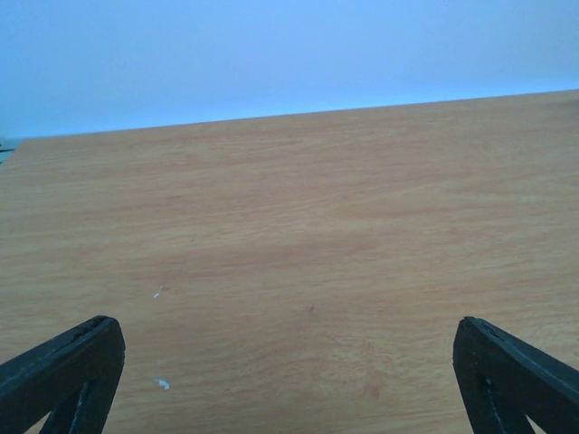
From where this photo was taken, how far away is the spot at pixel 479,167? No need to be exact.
It's about 0.33 meters away.
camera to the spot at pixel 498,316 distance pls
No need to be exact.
0.21 meters or so.
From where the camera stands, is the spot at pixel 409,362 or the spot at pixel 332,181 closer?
The spot at pixel 409,362 is in front.
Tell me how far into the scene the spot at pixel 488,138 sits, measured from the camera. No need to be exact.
It's about 0.37 meters away.
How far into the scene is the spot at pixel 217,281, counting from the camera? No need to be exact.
Maybe 0.24 meters.
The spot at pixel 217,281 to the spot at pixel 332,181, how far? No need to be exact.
Around 0.14 meters.
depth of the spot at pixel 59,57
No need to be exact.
Looks like 0.38 meters.
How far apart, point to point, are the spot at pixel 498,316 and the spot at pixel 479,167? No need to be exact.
Around 0.17 meters, point to point.
